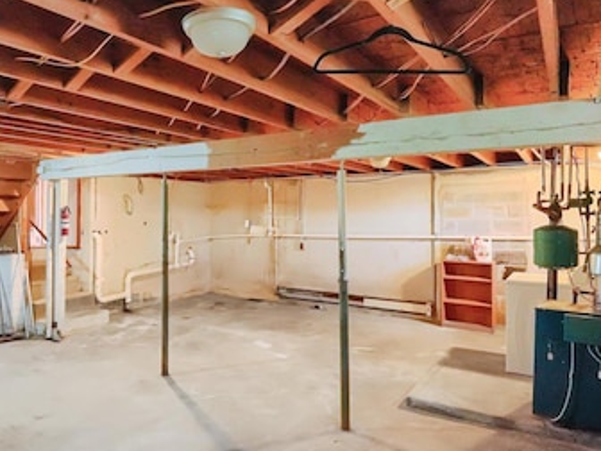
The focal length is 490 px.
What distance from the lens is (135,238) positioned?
6826 mm

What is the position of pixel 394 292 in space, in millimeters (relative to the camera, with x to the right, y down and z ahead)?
(1194, 902, 7027)

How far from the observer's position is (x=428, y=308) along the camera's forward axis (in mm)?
6710

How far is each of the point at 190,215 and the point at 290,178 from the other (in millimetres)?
1747

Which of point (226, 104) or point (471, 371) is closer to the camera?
point (226, 104)

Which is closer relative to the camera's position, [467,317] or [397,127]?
[397,127]

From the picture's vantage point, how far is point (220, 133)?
158 inches

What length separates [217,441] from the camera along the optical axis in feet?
9.27

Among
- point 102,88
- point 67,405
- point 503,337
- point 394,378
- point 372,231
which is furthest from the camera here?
point 372,231

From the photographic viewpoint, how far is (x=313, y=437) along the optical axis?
300cm

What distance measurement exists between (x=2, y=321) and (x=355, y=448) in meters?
3.97

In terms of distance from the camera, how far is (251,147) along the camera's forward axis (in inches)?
131

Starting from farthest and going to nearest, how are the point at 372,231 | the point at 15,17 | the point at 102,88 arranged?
1. the point at 372,231
2. the point at 102,88
3. the point at 15,17

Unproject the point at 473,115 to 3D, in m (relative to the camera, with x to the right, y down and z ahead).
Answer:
(0.83, -0.55, 2.65)

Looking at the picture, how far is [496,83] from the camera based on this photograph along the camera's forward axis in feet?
9.60

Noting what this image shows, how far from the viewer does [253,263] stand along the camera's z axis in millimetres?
8083

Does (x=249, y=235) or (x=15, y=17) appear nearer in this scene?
(x=15, y=17)

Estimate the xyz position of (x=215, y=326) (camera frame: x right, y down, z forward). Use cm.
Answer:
(-103, 118, 571)

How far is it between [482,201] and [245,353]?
3642 mm

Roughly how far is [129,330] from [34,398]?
2090mm

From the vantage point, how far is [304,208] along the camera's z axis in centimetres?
768

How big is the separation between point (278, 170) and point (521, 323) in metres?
3.85

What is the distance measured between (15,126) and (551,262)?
3.84 meters
